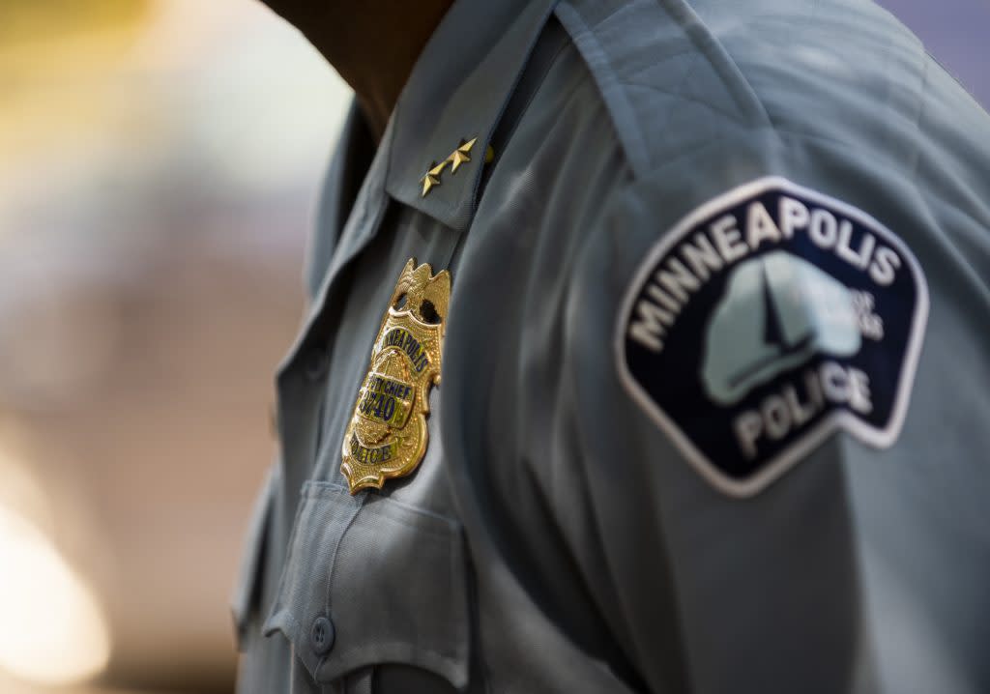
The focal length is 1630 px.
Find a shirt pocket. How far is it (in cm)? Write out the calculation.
Position in the image: (373, 587)
Endpoints: (292, 537), (468, 647)
Size in pixels = sqrt((468 - 292)^2 + (647 - 537)^2) = 208 px
True size: about 6.9 cm
Depth = focal length * true size / size in pixels = 1630 * 6.9 / 208 = 54.1 cm
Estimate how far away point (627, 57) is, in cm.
52.5
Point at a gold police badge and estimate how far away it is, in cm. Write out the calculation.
Position in the image: (398, 383)
Endpoints: (370, 486), (427, 264)
Size in pixels = sqrt((427 - 370)^2 + (486 - 264)^2) = 229 px
True size: about 7.9 cm
Depth = focal length * true size / size in pixels = 1630 * 7.9 / 229 = 56.2 cm
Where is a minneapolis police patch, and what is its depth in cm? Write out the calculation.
Position in the image: (773, 330)
Endpoints: (643, 404), (913, 255)
Size in pixels = sqrt((913 - 643)^2 + (404 - 255)^2) = 308 px
True size: about 8.6 cm
Depth = focal length * true size / size in pixels = 1630 * 8.6 / 308 = 45.5 cm
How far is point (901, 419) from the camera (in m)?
0.45
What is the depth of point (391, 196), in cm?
63.4
